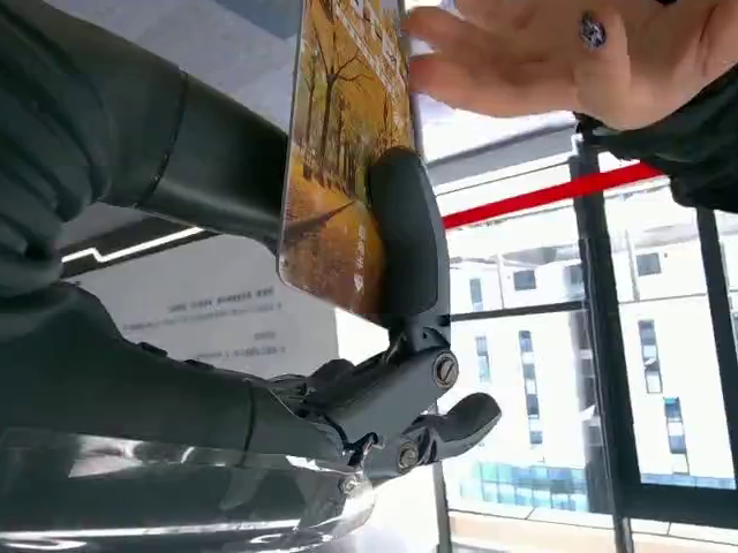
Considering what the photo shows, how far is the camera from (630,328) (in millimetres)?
3278

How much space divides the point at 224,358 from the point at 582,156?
3156 millimetres

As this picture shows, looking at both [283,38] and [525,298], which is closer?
[283,38]

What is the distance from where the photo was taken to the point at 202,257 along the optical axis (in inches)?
173.97

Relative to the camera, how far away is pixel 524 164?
11.836 ft

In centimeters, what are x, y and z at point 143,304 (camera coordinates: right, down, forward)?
(-208.5, 26.4, 480.8)

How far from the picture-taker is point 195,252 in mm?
4483

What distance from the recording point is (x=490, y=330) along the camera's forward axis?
4.195m

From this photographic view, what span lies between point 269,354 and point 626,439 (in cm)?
257.0

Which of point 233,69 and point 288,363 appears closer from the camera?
point 233,69

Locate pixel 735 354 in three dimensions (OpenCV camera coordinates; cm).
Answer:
(223.7, 47.7, 285.0)

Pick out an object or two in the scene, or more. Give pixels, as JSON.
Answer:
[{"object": "card", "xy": [341, 161]}]

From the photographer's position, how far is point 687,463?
2946 mm

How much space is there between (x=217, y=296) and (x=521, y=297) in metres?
2.519

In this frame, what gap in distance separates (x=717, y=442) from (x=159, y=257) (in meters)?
4.635

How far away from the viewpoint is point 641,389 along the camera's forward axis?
3.179 metres

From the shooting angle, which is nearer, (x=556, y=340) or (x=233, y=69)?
(x=233, y=69)

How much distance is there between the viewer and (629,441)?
310.1cm
